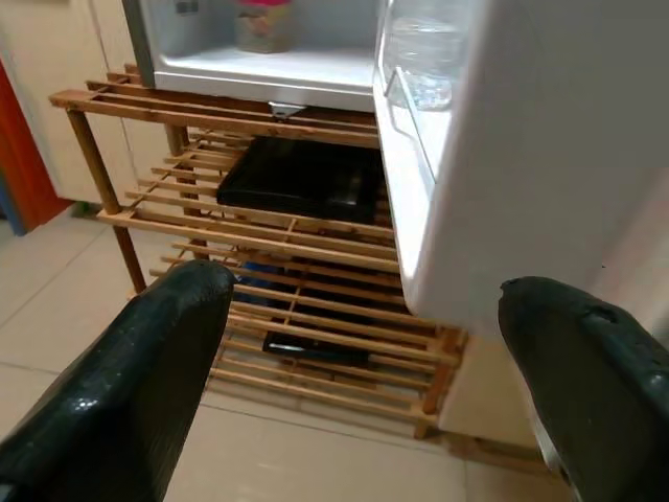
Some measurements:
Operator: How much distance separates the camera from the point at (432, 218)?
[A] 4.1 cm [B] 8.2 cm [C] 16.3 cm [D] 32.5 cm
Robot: C
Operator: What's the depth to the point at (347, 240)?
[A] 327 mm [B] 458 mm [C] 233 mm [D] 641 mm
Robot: D
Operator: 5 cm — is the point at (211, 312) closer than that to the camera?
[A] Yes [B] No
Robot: B
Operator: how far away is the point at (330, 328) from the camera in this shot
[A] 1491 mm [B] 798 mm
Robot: B
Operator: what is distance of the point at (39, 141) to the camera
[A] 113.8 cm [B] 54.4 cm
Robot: A
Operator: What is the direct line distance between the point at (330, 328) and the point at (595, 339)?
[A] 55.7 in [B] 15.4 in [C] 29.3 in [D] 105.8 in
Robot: C
